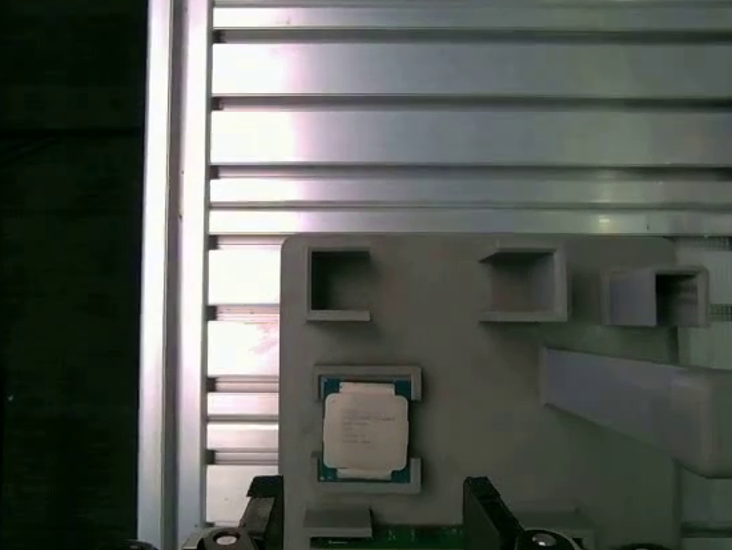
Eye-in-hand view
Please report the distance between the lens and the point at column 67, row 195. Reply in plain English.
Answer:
The camera sees the point at column 67, row 195 at a depth of 112.9 cm.
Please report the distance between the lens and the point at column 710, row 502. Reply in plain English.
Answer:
The camera sees the point at column 710, row 502 at a depth of 29.5 cm.
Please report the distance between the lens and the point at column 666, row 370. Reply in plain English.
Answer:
The camera sees the point at column 666, row 370 at a depth of 17.3 cm.
